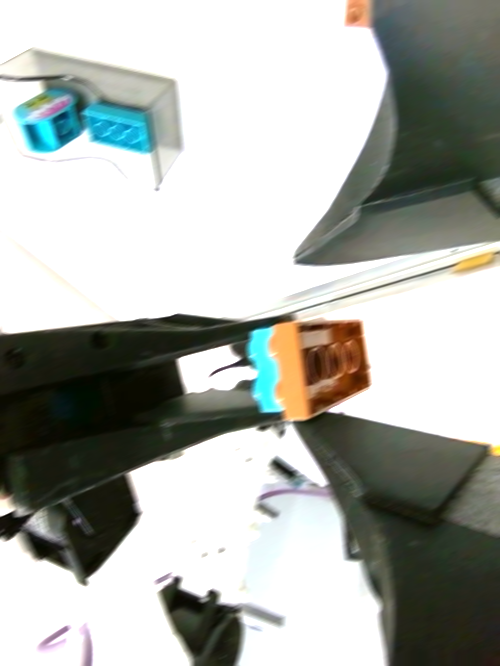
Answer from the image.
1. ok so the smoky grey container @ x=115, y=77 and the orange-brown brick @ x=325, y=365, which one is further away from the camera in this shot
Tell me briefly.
The smoky grey container, I'd say.
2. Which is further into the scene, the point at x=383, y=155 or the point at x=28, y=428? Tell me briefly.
The point at x=28, y=428 is further away.
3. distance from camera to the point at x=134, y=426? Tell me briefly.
Roughly 16.5 cm from the viewpoint.
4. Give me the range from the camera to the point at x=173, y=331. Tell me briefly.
It's about 17.3 cm away.
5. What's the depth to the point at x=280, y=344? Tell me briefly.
It's about 13.4 cm away.
